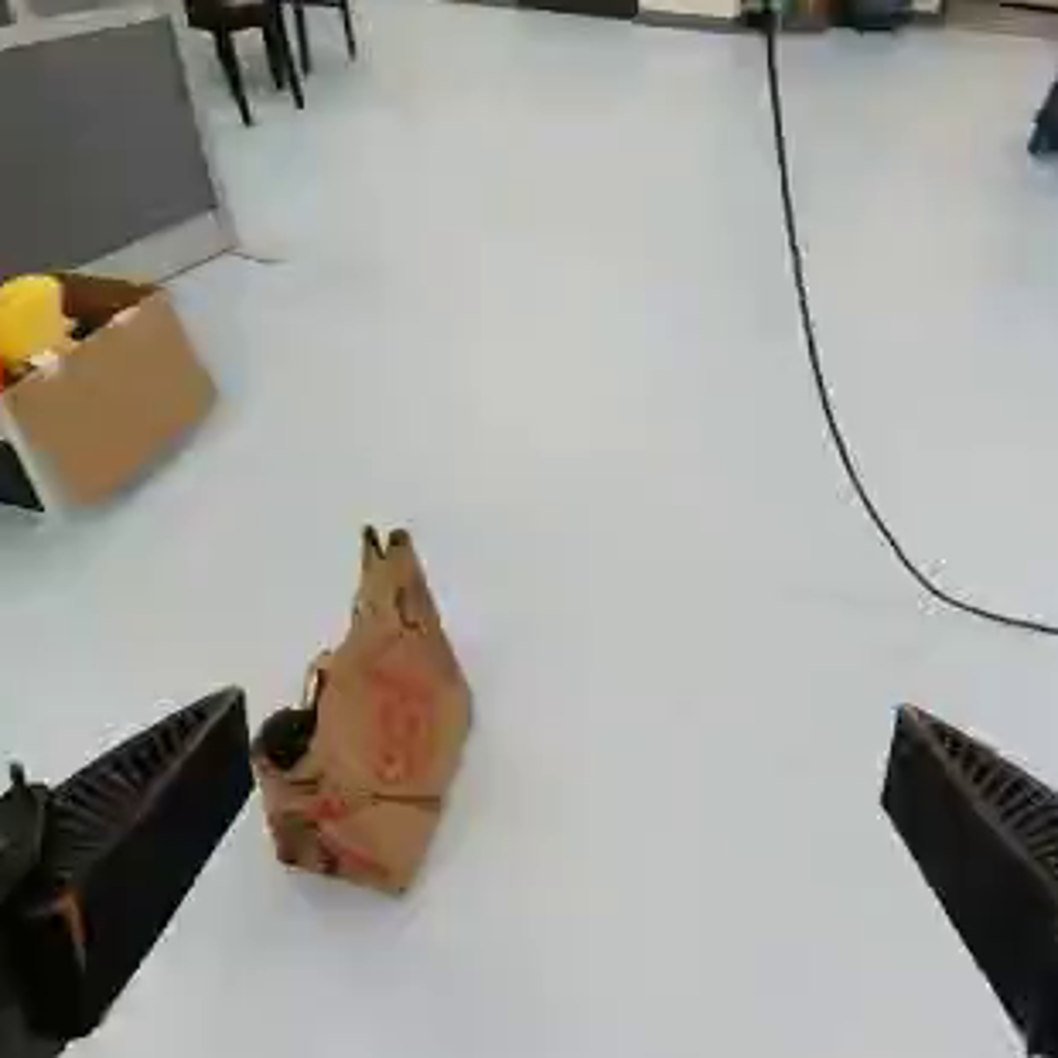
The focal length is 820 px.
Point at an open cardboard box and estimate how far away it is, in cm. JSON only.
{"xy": [32, 397], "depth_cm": 143.8}
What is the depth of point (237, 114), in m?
4.15
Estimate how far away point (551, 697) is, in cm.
129.5
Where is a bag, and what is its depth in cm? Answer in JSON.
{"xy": [370, 728], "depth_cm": 97.3}
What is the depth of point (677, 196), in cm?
316.8
